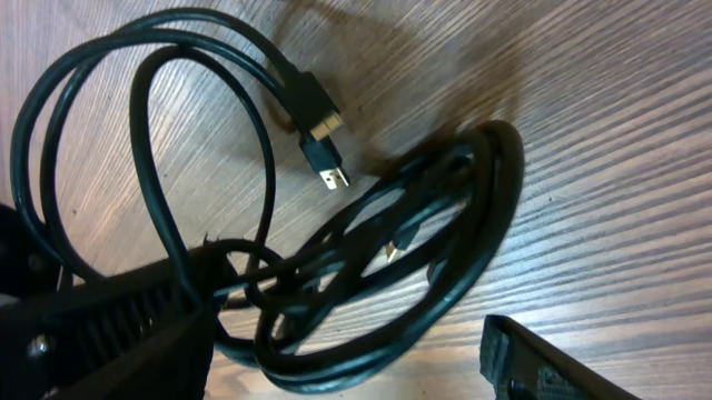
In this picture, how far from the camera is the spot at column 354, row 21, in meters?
0.159 meters.

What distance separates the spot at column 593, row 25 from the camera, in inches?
5.0 inches.

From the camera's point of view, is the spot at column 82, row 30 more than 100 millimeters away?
Yes.

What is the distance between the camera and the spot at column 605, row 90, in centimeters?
13.8 centimeters.

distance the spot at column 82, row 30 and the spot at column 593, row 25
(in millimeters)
276 millimeters.

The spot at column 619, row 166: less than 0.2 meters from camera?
Yes.

